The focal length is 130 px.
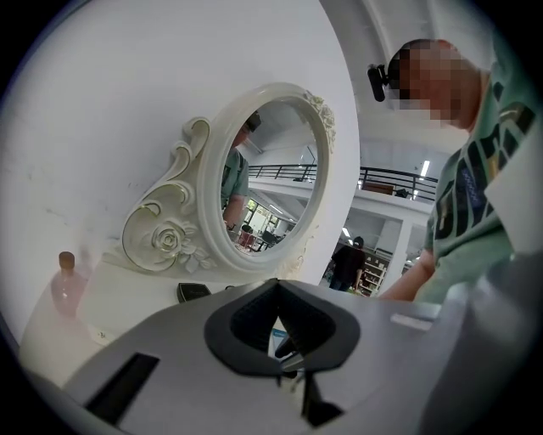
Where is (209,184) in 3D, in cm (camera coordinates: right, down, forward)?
(-12.5, -6.4, 23.1)

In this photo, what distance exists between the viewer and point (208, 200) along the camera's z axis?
0.783 ft

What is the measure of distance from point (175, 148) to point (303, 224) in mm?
532

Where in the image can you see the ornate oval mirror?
(271, 174)

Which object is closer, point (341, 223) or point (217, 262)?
point (217, 262)

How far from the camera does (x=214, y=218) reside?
25.6 centimetres

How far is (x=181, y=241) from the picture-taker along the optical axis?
22.4 centimetres

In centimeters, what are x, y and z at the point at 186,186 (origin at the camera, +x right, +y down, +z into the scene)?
(-16.1, -5.8, 20.8)

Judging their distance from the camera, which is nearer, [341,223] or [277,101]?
[277,101]

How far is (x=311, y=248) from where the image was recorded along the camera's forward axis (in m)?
0.67

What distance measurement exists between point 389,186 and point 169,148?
393.6 cm

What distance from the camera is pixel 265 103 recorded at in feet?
0.84

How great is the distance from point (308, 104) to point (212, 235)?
0.52 meters

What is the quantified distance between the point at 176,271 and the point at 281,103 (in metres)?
0.53

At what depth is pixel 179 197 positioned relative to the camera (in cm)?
20.5

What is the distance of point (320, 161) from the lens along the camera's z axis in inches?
22.43

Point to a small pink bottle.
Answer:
(67, 284)

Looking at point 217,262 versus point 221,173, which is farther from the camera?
point 217,262

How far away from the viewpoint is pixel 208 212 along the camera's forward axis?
9.64 inches
